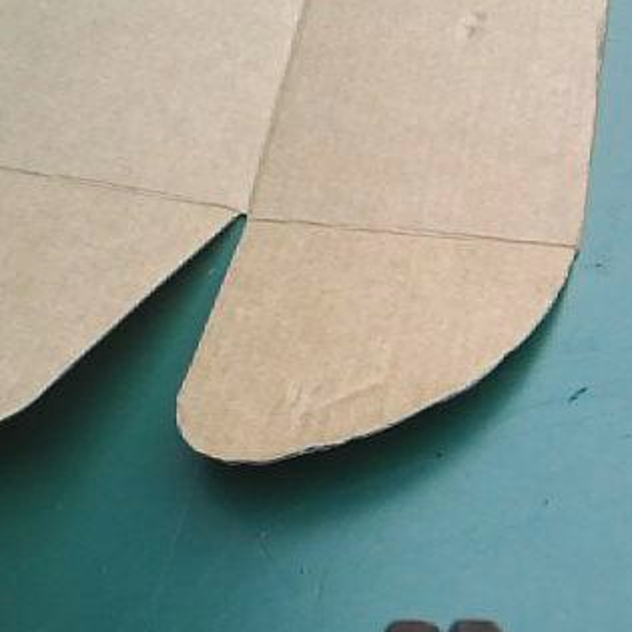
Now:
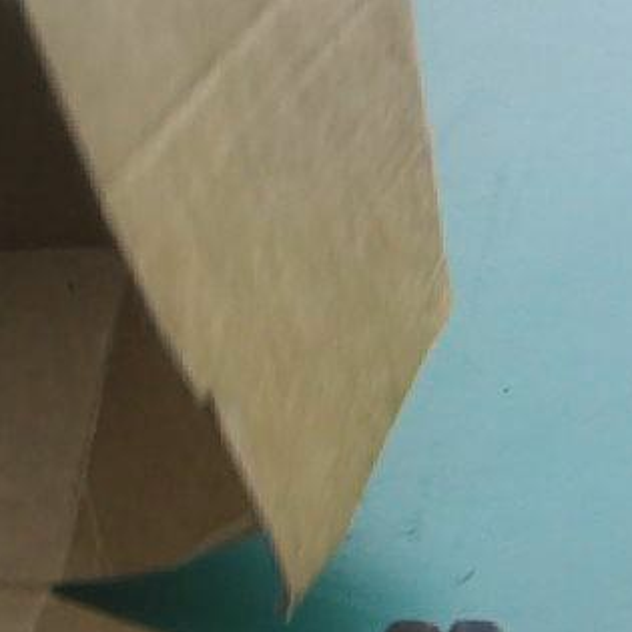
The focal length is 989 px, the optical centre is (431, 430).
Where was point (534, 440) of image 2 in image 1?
out of view
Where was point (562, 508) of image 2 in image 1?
out of view
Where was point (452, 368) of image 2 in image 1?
out of view
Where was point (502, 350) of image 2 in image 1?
out of view
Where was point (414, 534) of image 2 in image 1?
[597, 266]
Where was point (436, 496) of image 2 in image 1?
[623, 225]
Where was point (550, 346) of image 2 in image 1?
out of view
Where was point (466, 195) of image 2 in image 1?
out of view
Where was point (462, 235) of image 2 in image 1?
out of view
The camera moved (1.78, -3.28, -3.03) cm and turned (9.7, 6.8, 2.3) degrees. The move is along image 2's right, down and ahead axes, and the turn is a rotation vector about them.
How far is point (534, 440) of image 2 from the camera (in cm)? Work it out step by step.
Same point in image 1: out of view, so can't triangulate
Depth by eye ≈ 34.0 cm
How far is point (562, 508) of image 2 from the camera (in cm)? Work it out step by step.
Same point in image 1: out of view, so can't triangulate
Depth by eye ≈ 32.4 cm
